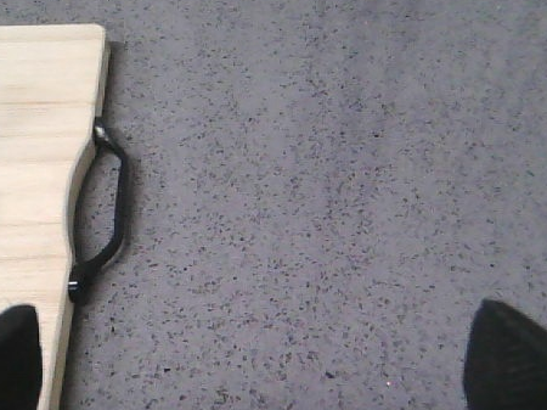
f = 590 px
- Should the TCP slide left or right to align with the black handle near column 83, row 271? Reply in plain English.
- Relative to the gripper, the black handle near column 83, row 271 is on the left.
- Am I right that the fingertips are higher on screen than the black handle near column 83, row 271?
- No.
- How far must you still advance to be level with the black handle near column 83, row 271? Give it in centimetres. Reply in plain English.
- For the fingertips to be even with the black handle near column 83, row 271, the arm must advance 15.1 centimetres.
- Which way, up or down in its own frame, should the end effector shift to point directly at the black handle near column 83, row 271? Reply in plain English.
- In gripper coordinates, pointing straight at the black handle near column 83, row 271 requires the gripper to move down.
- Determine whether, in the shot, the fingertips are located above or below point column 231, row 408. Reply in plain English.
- In the shot, the fingertips are above point column 231, row 408.
